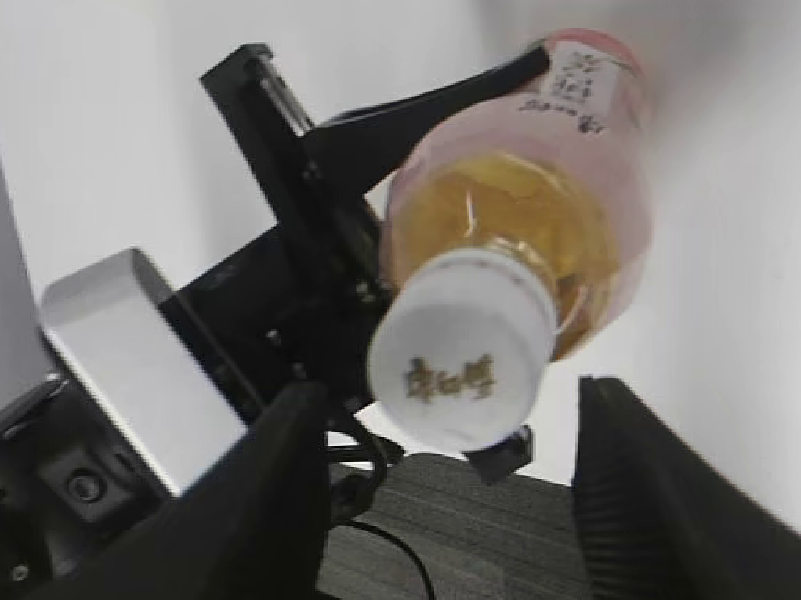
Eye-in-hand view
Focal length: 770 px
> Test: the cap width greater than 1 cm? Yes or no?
Yes
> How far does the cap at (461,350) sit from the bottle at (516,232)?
3.6 cm
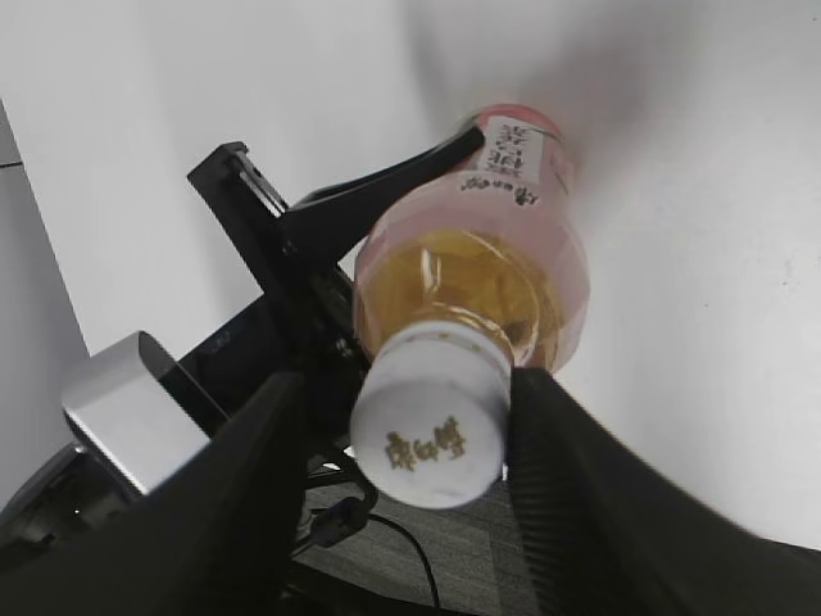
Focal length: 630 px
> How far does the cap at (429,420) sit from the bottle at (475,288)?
4.0 cm
